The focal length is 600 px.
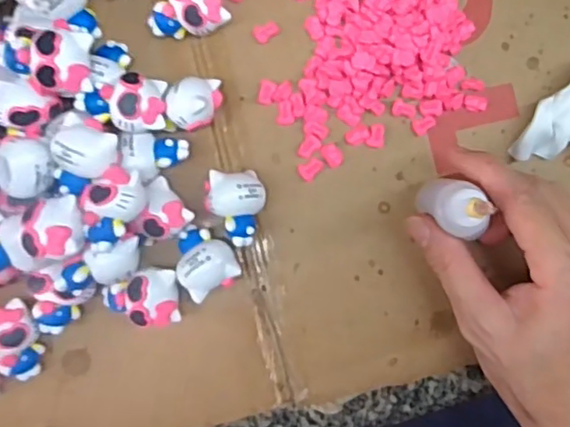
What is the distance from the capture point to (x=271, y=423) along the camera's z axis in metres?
0.312

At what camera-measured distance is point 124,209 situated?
268 millimetres

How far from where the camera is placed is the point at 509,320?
0.797 ft

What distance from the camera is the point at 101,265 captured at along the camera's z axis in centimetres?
28.1

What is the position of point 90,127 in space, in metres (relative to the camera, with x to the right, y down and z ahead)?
(-0.078, -0.037, 0.276)

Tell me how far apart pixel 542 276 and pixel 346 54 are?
0.143 m

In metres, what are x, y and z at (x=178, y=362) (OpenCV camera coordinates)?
(-0.047, 0.071, 0.310)

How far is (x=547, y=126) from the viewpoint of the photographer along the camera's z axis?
275 mm

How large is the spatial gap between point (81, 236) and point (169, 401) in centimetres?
9.4

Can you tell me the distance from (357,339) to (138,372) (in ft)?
0.342

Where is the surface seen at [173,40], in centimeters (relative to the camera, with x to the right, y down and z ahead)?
(-5.2, -8.6, 31.0)

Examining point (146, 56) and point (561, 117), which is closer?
point (561, 117)

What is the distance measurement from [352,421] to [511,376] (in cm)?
9.3

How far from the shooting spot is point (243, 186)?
0.930ft

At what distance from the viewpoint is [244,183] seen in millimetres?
284

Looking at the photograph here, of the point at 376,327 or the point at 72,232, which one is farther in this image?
the point at 376,327

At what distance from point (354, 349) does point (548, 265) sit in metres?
0.112

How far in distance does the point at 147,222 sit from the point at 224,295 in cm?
5.1

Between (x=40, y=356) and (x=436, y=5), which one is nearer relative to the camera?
(x=436, y=5)

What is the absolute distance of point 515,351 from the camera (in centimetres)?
24.1

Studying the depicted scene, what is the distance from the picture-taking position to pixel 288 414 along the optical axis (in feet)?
1.022
